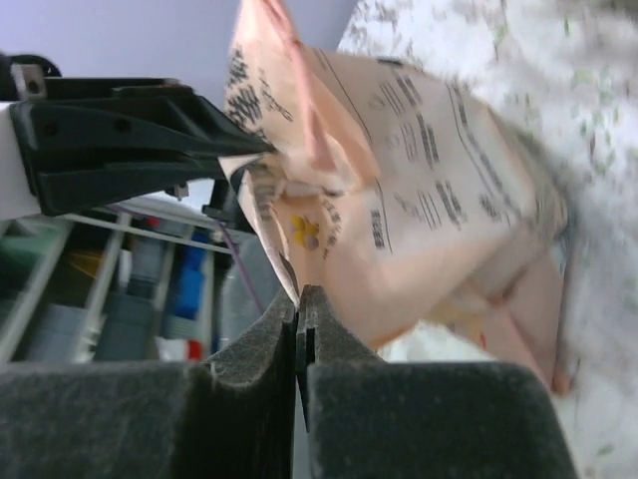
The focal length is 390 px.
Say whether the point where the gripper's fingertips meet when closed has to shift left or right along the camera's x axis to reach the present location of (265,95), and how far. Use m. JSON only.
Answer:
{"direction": "left", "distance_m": 0.022}

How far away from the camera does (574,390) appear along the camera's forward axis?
20.3 centimetres

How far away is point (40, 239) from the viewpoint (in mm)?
2125

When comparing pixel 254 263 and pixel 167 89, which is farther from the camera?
pixel 254 263

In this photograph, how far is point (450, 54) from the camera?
36.4cm

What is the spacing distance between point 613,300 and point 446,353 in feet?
0.401

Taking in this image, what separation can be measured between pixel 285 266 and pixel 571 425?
0.177 meters

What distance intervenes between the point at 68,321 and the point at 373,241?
221.7 cm

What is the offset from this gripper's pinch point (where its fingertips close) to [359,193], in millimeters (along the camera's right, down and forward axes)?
(23, -39, 18)

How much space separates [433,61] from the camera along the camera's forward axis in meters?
0.388

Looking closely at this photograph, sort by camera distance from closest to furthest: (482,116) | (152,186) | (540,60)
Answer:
(482,116)
(152,186)
(540,60)

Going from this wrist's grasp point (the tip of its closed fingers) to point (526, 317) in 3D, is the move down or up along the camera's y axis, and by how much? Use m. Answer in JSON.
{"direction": "down", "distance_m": 0.022}

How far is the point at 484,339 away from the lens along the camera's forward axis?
219mm

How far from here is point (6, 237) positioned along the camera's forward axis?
205.6cm

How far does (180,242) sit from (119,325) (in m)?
0.703

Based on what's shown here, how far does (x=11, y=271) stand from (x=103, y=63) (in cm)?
181.2

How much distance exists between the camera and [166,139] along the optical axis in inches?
8.30

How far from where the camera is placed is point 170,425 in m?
0.031

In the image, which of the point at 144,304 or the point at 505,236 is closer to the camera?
the point at 505,236

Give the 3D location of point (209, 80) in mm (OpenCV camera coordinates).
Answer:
(-202, -293, 712)

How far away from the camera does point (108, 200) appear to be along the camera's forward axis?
0.717ft

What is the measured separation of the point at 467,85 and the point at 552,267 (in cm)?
19.2

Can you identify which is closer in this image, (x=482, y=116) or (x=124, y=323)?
(x=482, y=116)

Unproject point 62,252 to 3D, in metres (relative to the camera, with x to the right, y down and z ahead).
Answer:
(-1.423, 0.064, 2.139)

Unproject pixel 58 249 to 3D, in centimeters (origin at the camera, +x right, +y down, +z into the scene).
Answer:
(-144.2, 4.8, 213.3)

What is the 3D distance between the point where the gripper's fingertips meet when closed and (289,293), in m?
0.022

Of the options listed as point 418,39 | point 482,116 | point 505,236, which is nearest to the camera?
point 505,236
